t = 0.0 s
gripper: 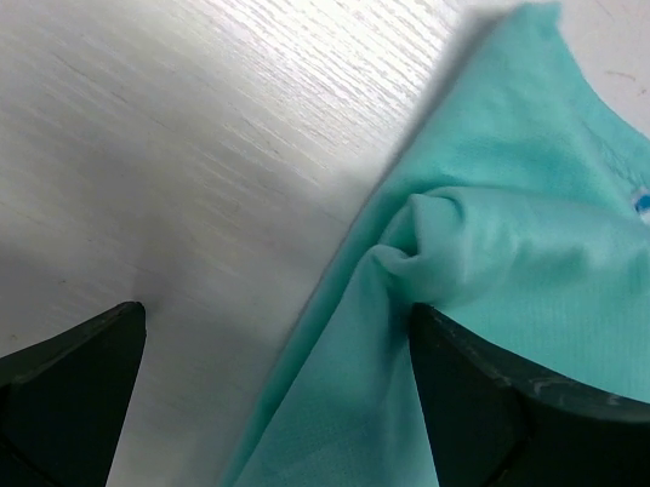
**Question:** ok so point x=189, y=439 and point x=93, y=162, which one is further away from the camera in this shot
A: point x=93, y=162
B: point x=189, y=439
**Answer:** B

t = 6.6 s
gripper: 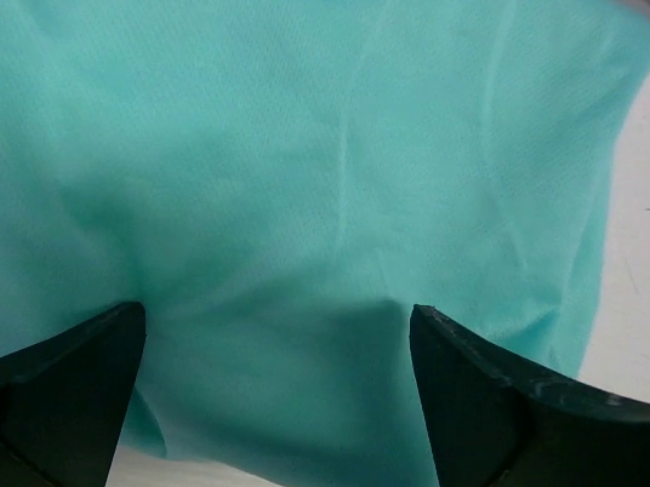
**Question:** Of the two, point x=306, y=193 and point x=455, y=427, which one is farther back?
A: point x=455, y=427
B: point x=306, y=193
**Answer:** B

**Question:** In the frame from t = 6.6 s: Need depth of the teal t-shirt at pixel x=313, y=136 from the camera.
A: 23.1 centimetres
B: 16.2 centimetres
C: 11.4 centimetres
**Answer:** B

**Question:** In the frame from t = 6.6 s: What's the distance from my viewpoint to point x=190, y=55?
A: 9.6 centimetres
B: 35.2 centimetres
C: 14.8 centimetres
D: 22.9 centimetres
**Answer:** C

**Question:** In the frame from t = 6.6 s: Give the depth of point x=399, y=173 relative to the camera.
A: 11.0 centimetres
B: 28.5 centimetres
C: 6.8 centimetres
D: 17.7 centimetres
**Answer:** D

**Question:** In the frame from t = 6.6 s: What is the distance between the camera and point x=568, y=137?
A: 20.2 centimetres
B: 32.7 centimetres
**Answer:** A

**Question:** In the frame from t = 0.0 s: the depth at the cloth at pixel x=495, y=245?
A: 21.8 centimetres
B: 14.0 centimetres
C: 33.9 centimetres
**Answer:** B

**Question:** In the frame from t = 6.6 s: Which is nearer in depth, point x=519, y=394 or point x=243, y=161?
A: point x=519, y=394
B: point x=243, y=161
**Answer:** A

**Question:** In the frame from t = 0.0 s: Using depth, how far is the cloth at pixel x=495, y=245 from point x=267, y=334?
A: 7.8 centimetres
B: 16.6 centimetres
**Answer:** A

